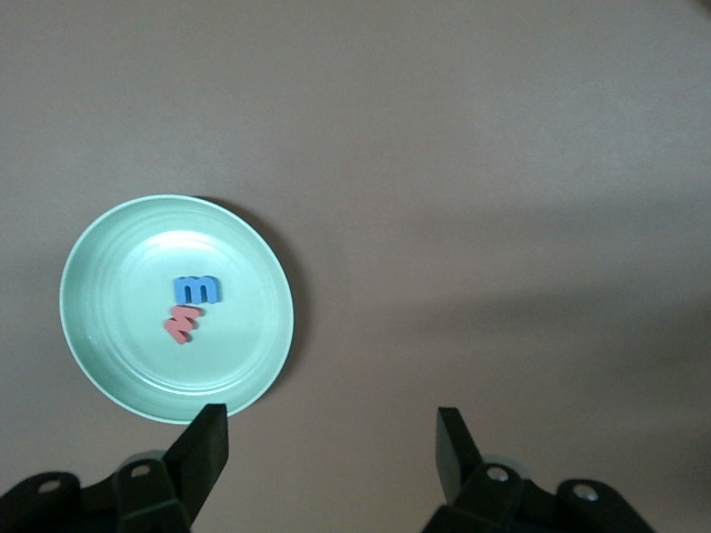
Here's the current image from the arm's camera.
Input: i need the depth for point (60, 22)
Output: around 35.1 centimetres
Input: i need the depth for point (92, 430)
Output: around 41.0 centimetres
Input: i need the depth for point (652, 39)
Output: around 34.3 centimetres
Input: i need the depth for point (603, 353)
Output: around 38.6 centimetres
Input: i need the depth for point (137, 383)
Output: around 39.1 centimetres
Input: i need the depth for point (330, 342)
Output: around 39.0 centimetres
